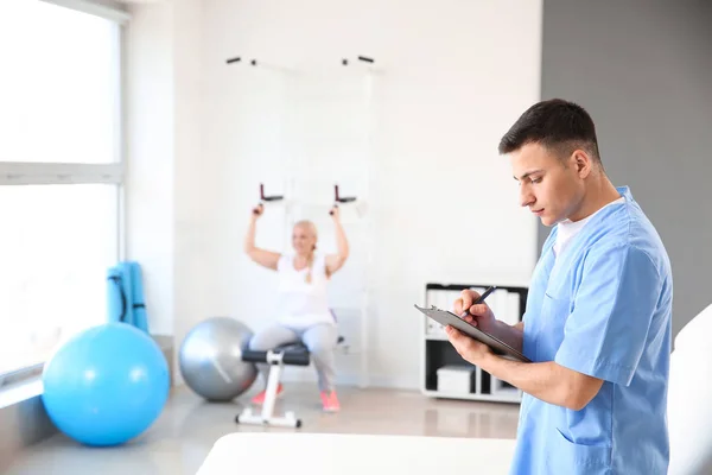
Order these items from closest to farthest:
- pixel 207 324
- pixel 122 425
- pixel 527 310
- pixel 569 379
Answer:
pixel 569 379, pixel 527 310, pixel 122 425, pixel 207 324

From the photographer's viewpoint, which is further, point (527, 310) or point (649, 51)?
point (649, 51)

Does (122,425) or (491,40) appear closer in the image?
(122,425)

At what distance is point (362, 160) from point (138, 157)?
4.58 feet

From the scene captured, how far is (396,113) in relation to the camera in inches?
228

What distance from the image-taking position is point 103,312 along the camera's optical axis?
5.48 metres

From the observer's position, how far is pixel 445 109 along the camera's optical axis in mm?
5730

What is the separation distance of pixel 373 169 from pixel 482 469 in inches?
140

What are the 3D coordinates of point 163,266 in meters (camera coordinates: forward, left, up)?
(5.66, 1.18, -0.18)

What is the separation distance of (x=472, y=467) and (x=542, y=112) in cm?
109

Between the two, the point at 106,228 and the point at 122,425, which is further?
the point at 106,228

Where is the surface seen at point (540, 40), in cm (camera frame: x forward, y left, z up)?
(555, -111, 118)

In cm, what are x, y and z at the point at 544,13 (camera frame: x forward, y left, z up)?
(550, -112, 134)

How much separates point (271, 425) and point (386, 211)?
64.2 inches

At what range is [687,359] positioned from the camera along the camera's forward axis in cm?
228

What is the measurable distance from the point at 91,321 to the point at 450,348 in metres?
2.18

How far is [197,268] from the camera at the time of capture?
5.99 m

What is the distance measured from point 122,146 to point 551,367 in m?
4.39

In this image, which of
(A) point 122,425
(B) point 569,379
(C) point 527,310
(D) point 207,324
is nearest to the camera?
(B) point 569,379

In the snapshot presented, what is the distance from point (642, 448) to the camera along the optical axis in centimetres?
181

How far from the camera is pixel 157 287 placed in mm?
5664

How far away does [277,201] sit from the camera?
228 inches

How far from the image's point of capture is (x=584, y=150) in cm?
180
